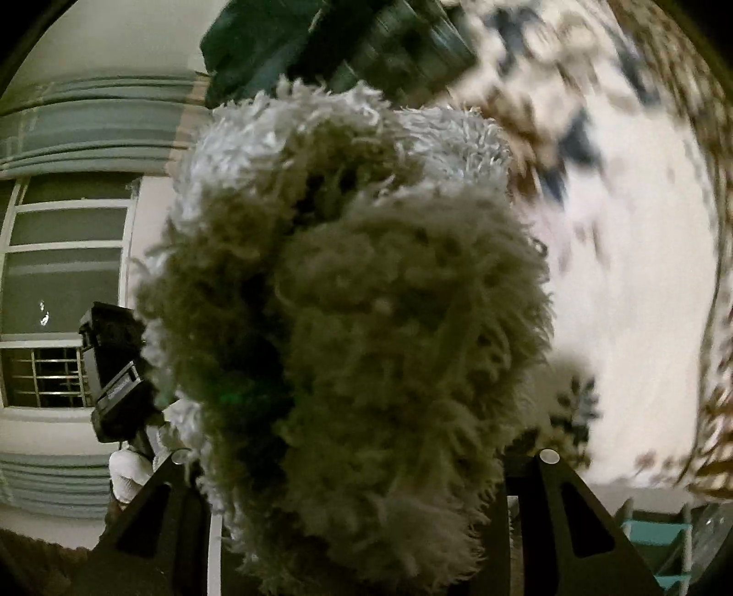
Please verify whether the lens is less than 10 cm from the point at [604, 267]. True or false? False.
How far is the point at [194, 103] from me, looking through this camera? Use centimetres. It's roughly 114.9 cm from the lens.
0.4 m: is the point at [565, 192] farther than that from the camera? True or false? False.
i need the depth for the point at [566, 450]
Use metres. The depth is 0.221 m.
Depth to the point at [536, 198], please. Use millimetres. Looks like 241 mm.
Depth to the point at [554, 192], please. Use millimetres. It's about 217 mm away.
